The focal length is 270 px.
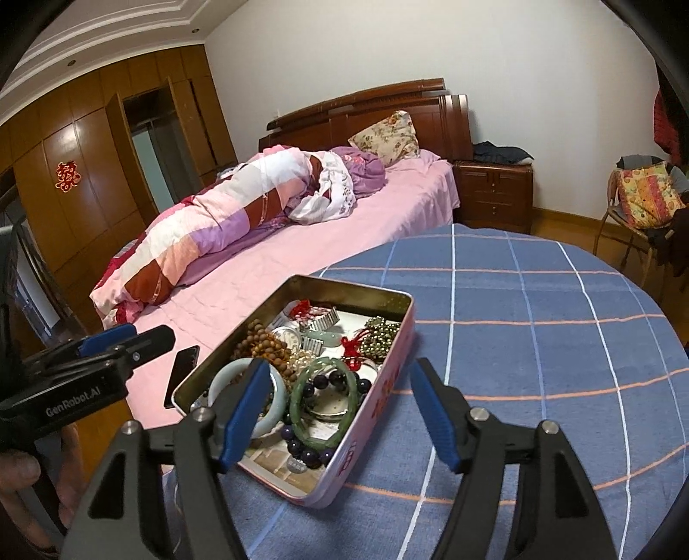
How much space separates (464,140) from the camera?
1368 mm

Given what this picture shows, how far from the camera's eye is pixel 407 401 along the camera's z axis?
8.03 inches

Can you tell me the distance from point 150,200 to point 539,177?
3.304 meters

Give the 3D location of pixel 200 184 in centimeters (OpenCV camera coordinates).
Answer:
(-151.7, -123.6, 250.1)

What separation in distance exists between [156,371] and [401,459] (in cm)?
61.2

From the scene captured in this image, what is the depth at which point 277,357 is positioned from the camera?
0.237 m

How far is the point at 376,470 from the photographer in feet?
0.528

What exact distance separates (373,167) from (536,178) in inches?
52.10

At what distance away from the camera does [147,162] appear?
252.5cm

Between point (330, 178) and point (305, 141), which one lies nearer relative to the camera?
point (330, 178)

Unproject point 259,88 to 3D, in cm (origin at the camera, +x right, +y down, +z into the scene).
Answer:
(-81.0, -218.4, 209.4)

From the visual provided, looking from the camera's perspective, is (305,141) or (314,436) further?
(305,141)

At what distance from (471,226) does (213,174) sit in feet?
9.007

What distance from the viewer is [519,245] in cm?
32.1

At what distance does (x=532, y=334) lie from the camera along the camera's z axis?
211 mm

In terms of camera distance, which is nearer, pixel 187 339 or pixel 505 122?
pixel 187 339

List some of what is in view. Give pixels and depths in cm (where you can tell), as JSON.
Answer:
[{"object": "pale jade bangle", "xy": [224, 375]}, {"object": "green bangle", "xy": [297, 401]}, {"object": "blue checked tablecloth", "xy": [517, 323], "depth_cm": 22.8}, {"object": "metallic bead string", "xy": [381, 332]}, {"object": "dark phone", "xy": [183, 375]}, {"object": "open pink tin", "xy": [375, 412], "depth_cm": 18.5}]

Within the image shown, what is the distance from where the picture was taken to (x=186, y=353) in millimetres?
538
